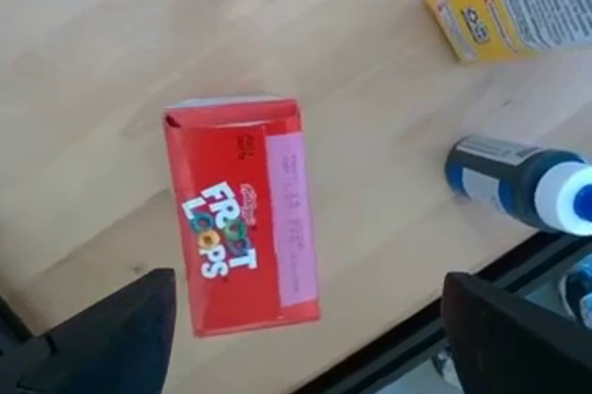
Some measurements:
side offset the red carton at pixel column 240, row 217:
0.016 meters left
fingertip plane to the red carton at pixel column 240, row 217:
0.053 meters
